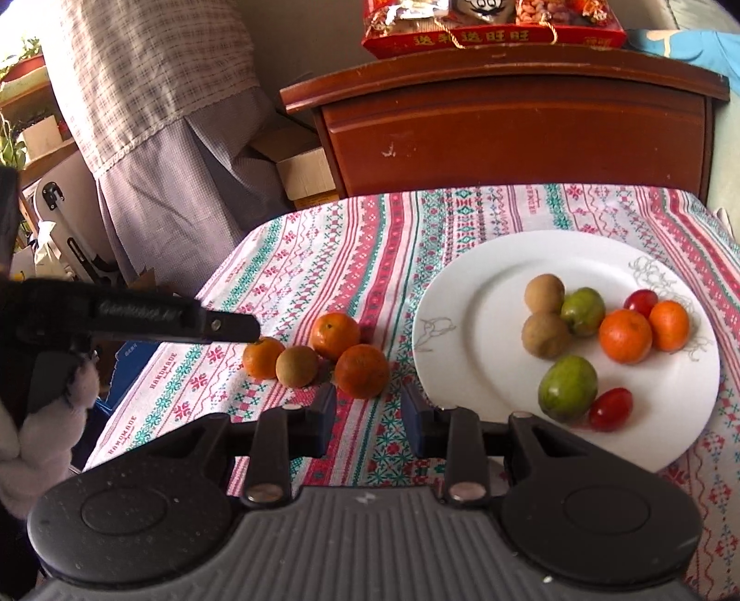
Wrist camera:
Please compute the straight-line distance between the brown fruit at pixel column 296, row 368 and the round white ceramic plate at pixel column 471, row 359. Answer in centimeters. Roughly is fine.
Roughly 10 centimeters in a straight line.
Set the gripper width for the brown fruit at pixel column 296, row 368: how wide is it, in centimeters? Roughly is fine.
3 centimeters
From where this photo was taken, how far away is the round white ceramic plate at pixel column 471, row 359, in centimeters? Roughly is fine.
Its depth is about 19 centimeters.
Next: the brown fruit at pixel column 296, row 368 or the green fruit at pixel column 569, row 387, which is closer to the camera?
The green fruit is closer.
